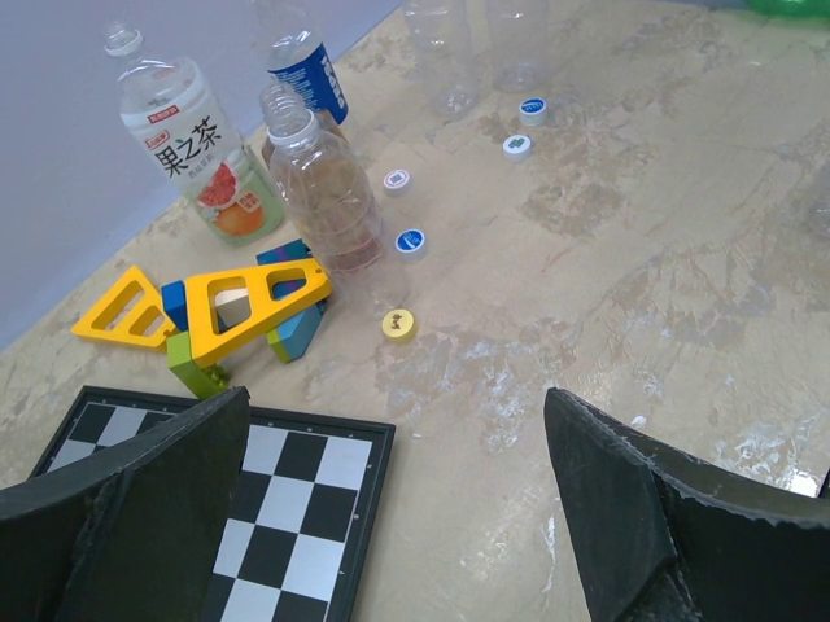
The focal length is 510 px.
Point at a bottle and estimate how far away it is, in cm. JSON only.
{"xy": [171, 110], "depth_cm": 42.7}
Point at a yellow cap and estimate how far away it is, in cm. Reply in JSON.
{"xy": [398, 323], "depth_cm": 43.9}
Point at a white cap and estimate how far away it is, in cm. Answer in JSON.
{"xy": [516, 145], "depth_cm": 53.3}
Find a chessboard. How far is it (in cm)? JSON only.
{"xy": [304, 508], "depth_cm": 35.6}
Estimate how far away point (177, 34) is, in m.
0.596
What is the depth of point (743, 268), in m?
0.402
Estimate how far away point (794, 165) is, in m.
0.446
